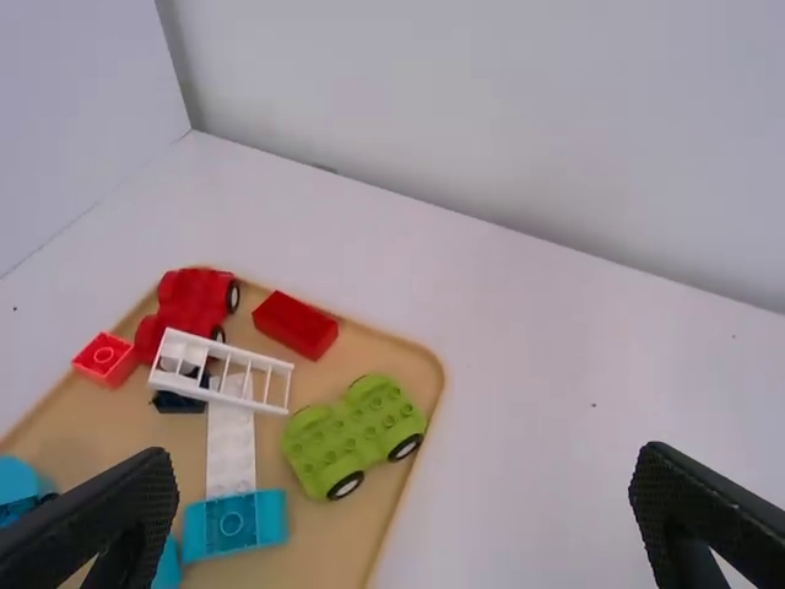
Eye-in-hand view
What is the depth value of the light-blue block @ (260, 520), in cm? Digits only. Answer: 29
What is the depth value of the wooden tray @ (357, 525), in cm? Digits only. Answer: 32
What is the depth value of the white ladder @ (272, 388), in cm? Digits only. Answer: 37
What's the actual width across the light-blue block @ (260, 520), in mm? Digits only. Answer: 33
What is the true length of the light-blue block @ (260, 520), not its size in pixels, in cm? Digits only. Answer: 6
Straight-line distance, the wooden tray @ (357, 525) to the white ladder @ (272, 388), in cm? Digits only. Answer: 12
